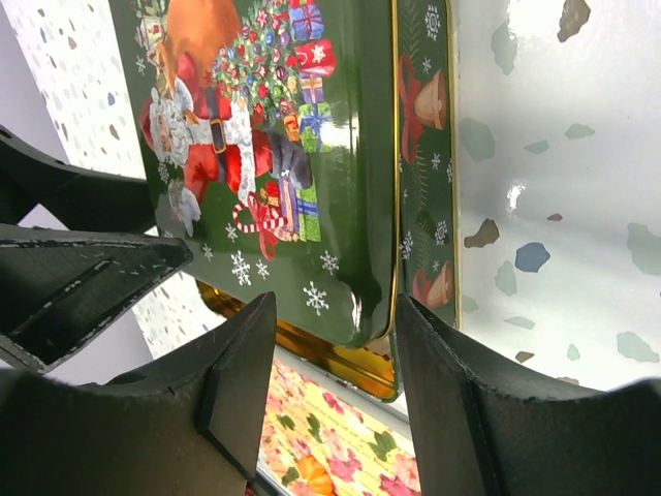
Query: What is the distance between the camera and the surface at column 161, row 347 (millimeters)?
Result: Approximately 643 millimeters.
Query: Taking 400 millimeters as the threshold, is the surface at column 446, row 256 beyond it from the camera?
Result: No
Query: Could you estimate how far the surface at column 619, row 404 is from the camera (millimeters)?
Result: I'd say 36 millimeters.
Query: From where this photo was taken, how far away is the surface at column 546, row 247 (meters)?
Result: Maybe 0.16 meters.
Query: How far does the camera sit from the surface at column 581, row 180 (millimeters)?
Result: Close to 144 millimeters.
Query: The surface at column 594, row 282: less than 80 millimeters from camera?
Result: No
